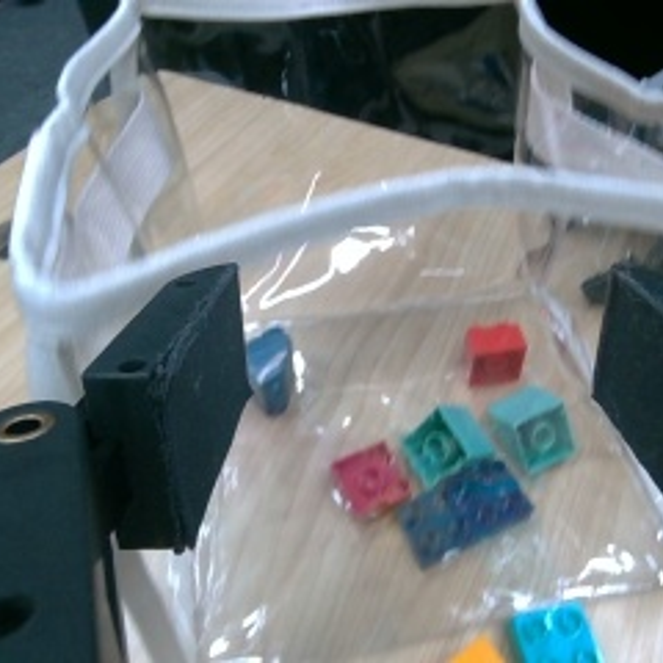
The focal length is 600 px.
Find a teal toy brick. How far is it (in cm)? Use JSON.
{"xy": [526, 415], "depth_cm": 30.8}
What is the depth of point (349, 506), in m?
0.305
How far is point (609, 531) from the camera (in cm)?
30.0
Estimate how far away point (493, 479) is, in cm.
30.9
